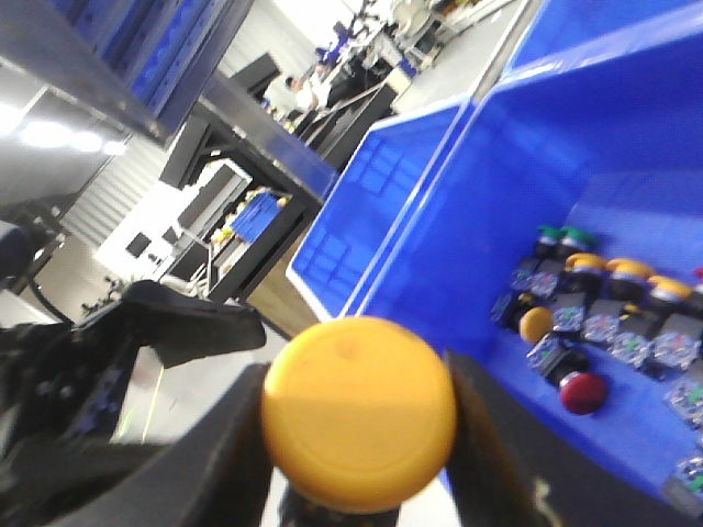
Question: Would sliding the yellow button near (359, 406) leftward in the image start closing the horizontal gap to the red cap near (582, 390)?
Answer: no

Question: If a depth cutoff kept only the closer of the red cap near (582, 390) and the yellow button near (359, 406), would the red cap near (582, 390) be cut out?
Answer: yes

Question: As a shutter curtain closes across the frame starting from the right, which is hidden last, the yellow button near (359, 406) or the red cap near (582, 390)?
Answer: the yellow button

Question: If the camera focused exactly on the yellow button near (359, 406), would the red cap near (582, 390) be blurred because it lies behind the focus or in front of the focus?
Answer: behind the focus

